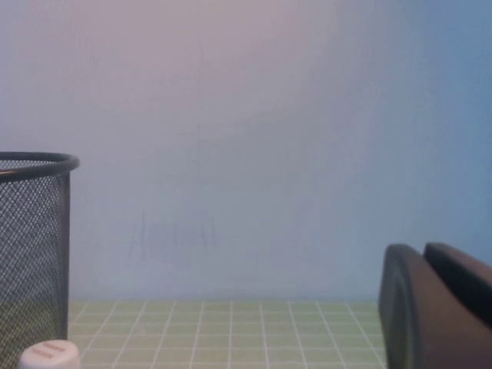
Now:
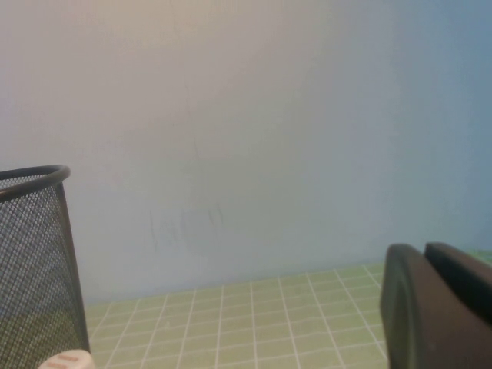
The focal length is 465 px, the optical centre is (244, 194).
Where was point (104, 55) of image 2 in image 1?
[124, 55]
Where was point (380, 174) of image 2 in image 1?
[375, 213]
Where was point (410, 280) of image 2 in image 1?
on the gripper
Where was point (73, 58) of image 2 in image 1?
[94, 52]
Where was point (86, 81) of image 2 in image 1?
[102, 78]
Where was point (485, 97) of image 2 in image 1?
[487, 155]
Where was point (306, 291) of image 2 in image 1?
[286, 319]
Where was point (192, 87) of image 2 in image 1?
[206, 100]
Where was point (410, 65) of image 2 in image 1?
[420, 113]
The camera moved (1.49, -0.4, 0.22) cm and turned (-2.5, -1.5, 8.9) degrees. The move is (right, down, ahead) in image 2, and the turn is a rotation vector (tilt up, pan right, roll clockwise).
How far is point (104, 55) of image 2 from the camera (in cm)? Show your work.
Same point in image 1: (124, 55)
Lens distortion: small
Corrected for the turn = (124, 55) rotated by (2.5, 1.5, -8.9) degrees = (114, 53)
Disparity in x = 114 - 104 = 10 px
Pixels from centre = 114 - 244 = -130 px
Depth = (focal length * move right - pixels from centre * move ahead) / disparity = (465 * 1.49 - (-130) * 0.22) / 10 = (692.85 - (-28.6)) / 10 = 721.45 / 10 = 72.1 cm
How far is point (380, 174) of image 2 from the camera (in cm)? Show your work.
Same point in image 1: (375, 213)
Lens distortion: small
Corrected for the turn = (375, 213) rotated by (2.5, 1.5, -8.9) degrees = (388, 171)
Disparity in x = 388 - 380 = 8 px, too small to triangulate
Depth by eye ≈ 74.2 cm
